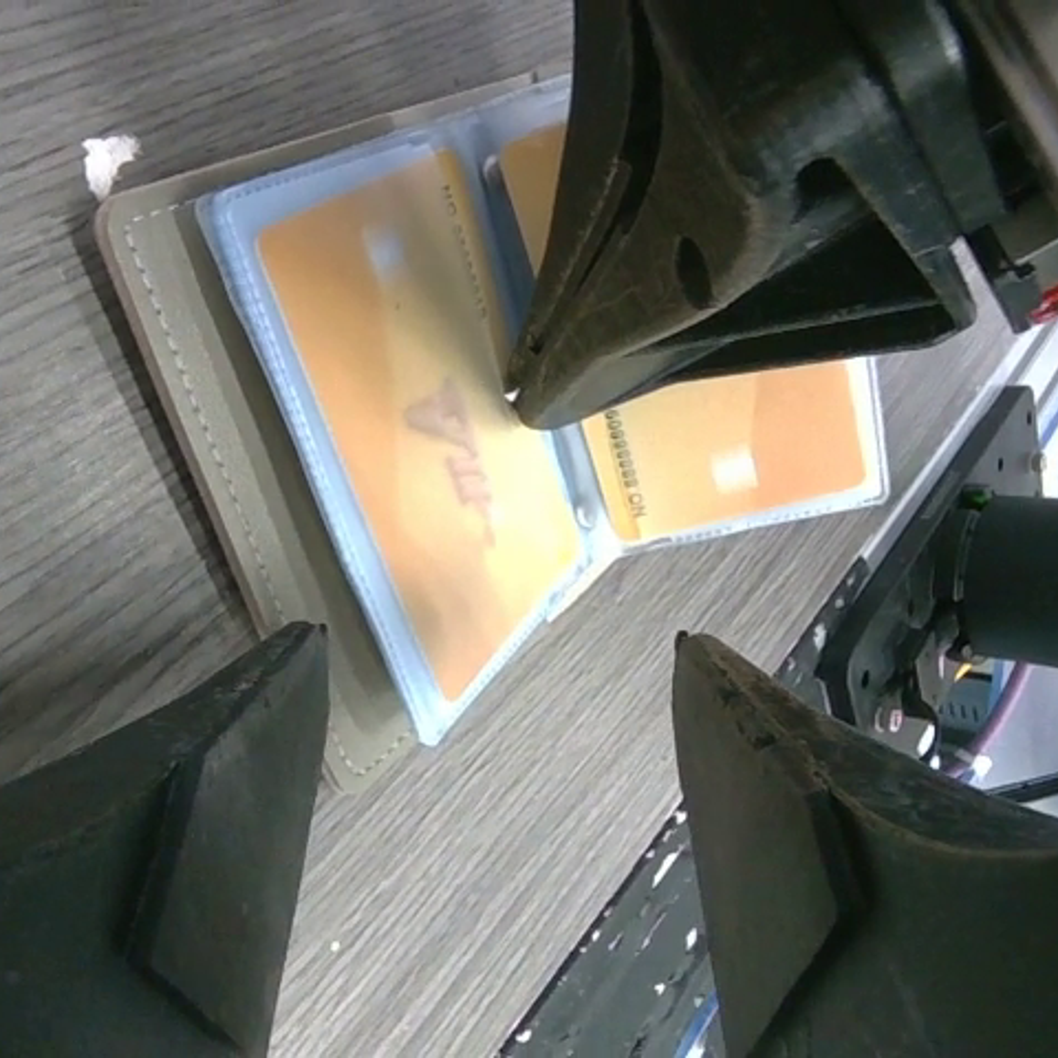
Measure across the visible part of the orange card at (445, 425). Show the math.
True size ≈ 8.5 cm
Endpoints: (353, 193), (525, 623)
Size in pixels = √((525 − 353)² + (623 − 193)²) = 463 px
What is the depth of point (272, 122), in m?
0.15
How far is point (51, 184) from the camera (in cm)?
12.8
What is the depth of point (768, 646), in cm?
28.3
